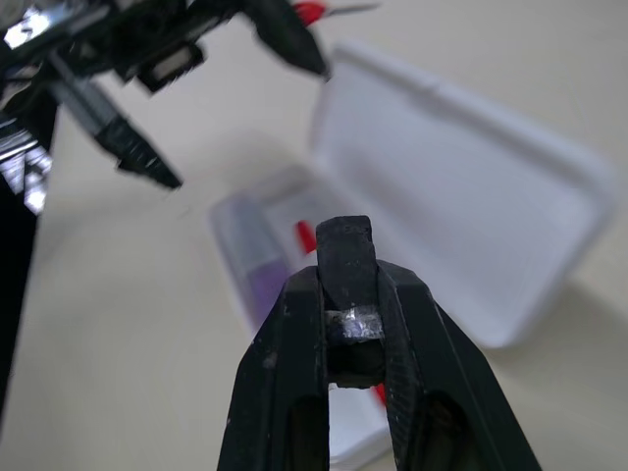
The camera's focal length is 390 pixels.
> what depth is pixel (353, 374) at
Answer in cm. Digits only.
7.7
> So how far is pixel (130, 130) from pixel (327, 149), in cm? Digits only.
14.6
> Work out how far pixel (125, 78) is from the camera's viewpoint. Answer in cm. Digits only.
17.6
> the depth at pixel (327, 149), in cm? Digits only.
29.2
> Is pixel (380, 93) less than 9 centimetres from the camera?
No.
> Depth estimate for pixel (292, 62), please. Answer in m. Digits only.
0.185
